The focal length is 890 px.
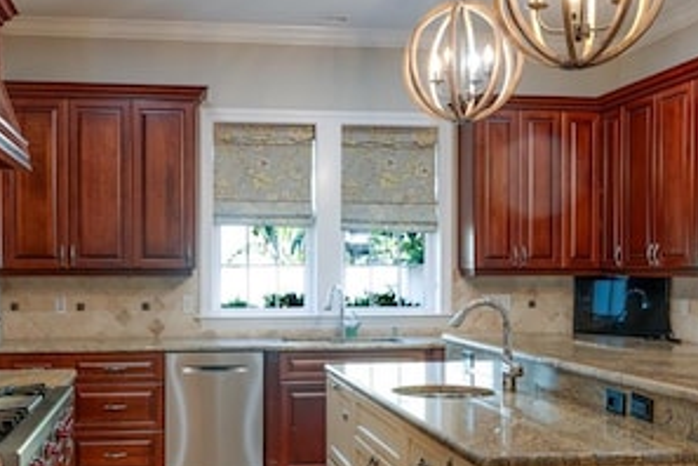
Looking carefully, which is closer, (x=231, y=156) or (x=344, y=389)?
(x=344, y=389)

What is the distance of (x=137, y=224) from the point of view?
5663mm

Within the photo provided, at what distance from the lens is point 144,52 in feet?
19.9

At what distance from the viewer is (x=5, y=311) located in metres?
5.76

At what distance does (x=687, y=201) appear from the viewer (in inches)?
210

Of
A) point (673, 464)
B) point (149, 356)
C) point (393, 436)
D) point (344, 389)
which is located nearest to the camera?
point (673, 464)

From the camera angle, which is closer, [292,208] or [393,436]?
[393,436]

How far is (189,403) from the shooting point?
5413 millimetres

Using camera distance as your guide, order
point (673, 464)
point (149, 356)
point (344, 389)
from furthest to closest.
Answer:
point (149, 356), point (344, 389), point (673, 464)

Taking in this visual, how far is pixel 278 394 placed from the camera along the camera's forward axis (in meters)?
5.52

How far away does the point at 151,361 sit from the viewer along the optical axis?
5368 mm

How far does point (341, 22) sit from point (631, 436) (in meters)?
4.12

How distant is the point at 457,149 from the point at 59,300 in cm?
295

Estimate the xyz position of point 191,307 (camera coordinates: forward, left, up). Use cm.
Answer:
(602, 108, -51)

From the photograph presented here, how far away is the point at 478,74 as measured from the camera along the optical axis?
3.94m

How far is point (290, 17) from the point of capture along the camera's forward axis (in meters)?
5.95

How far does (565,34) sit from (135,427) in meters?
3.67

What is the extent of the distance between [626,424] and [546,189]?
3.68 m

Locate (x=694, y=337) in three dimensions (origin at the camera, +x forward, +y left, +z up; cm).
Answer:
(579, -219, -67)

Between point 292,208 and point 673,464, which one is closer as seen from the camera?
point 673,464

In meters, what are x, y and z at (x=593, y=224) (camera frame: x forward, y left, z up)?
(6.29, -1.68, 0.05)

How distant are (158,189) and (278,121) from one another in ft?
3.36

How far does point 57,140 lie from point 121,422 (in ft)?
5.98
